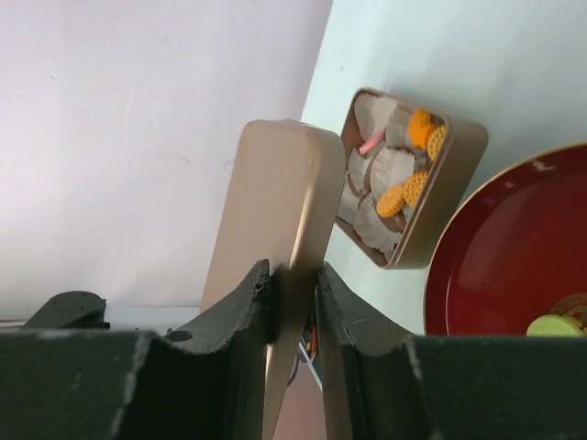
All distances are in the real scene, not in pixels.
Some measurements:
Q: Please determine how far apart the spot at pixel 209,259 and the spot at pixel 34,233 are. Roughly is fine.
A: Around 36 cm.
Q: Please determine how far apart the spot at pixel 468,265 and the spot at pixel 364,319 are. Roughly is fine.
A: Around 34 cm.
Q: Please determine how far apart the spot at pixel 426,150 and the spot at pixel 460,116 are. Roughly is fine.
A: Around 5 cm.
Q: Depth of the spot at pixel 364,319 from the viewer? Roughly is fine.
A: Around 8 cm.
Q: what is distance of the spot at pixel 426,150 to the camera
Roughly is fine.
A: Around 41 cm.
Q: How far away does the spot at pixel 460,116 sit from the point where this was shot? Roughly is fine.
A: Around 36 cm.
